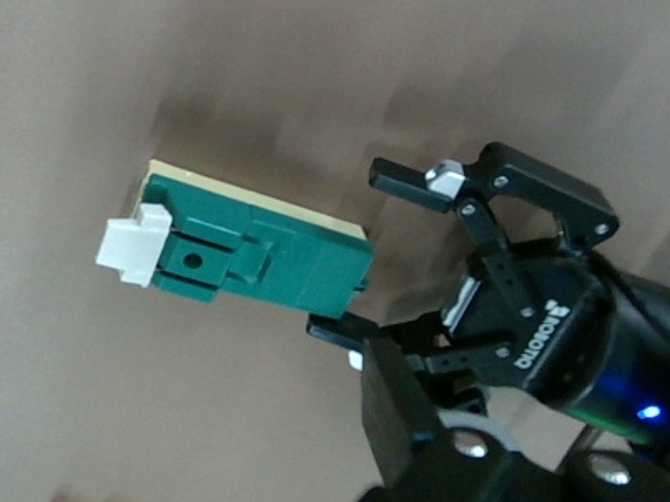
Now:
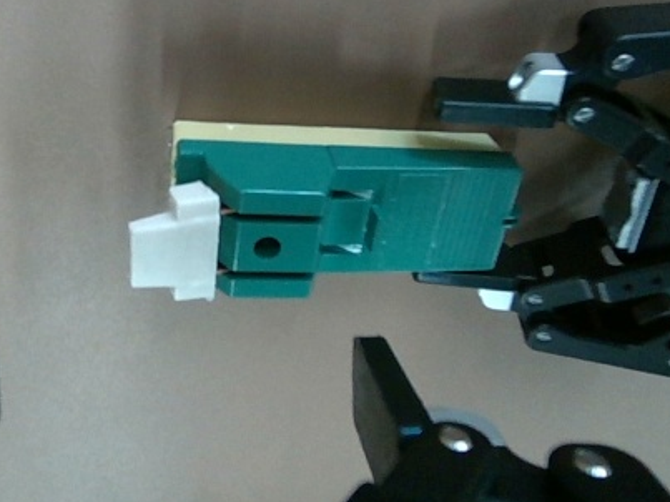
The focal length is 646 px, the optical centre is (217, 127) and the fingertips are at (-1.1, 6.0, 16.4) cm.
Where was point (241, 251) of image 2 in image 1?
[175, 259]
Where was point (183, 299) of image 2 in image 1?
[126, 281]
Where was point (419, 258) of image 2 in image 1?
[291, 298]
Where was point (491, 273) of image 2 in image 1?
[343, 329]
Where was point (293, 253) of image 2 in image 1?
[209, 269]
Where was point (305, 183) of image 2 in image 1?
[229, 224]
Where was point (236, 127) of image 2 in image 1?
[193, 175]
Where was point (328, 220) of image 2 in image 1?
[238, 253]
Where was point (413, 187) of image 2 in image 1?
[299, 247]
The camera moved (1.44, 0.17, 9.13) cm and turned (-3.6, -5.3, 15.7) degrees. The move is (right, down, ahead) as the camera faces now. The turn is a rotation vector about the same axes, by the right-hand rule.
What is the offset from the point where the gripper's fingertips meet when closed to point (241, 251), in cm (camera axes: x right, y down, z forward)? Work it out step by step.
Same point in image 1: (175, 259)
Lens distortion: small
With the camera's turn undone = (175, 259) rotated by (3.6, 5.3, -15.7) degrees = (266, 216)
Shift in y = 216 - 251 = -35 px
Pixels from centre = 216 - 127 = 89 px
Depth = (focal length * move down - pixels from centre * move ahead) / shift = (646 * 0.17 - 89 * 9.13) / (-35) = (109.82 - 812.57) / (-35) = -702.75 / (-35) = 20.1 cm
Right of the camera = (x - centre x) * depth / focal length = (241 - 217) * 20.1 / 646 = 0.7 cm
Down from the camera = (y - centre y) * depth / focal length = (251 - 127) * 20.1 / 646 = 3.9 cm
From the fingertips = (right, down, depth) - fingertips = (0.7, 3.9, 20.1) - (-1.1, 6.0, 16.4) = (1.8, -2.1, 3.7) cm
Between the fingers? no
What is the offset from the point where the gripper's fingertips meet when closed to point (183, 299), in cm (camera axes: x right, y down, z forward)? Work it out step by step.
Same point in image 1: (126, 281)
Lens distortion: small
With the camera's turn undone = (126, 281) rotated by (3.6, 5.3, -15.7) degrees = (225, 249)
Shift in y = 249 - 299 = -50 px
Pixels from centre = 249 - 127 = 122 px
Depth = (focal length * move down - pixels from centre * move ahead) / shift = (646 * 0.17 - 122 * 9.13) / (-50) = (109.82 - 1113.86) / (-50) = -1004.04 / (-50) = 20.1 cm
Right of the camera = (x - centre x) * depth / focal length = (183 - 217) * 20.1 / 646 = -1.1 cm
Down from the camera = (y - centre y) * depth / focal length = (299 - 127) * 20.1 / 646 = 5.4 cm
From the fingertips = (right, down, depth) - fingertips = (-1.1, 5.4, 20.1) - (-1.1, 6.0, 16.4) = (0.0, -0.6, 3.7) cm
Between the fingers? no
